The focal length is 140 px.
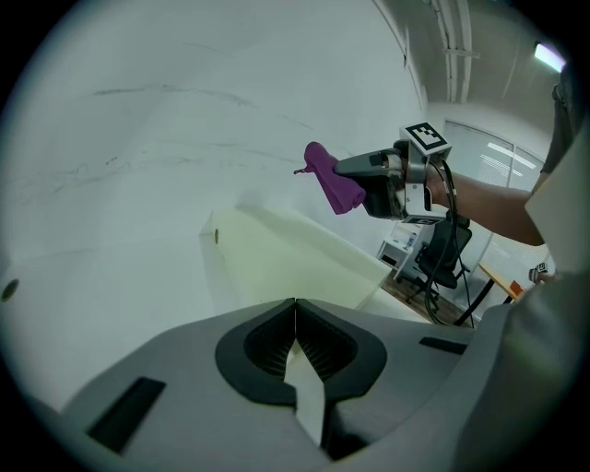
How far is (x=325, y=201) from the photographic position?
1.821ft

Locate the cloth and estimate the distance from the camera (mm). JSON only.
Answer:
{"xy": [330, 180], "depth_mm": 221}

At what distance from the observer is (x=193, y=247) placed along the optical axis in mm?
264

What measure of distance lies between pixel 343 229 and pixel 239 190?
0.608 m

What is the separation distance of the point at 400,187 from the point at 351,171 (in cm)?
8.0

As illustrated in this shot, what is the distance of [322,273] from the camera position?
0.183 meters

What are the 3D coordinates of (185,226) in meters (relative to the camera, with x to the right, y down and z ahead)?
(-0.254, -0.019, 0.274)

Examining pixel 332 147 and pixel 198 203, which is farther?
pixel 332 147

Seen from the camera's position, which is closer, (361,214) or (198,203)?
(198,203)

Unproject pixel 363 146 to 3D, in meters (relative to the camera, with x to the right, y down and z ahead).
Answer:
(0.325, -0.423, 0.560)

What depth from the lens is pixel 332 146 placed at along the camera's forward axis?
0.445 meters

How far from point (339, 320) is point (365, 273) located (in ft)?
0.546

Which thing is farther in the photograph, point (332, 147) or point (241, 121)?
point (332, 147)

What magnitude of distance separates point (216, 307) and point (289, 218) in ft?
0.842

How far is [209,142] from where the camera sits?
23.3cm

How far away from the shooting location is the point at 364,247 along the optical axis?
1229mm

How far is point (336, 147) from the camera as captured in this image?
458 mm

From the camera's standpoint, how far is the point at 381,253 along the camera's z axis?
196.1cm
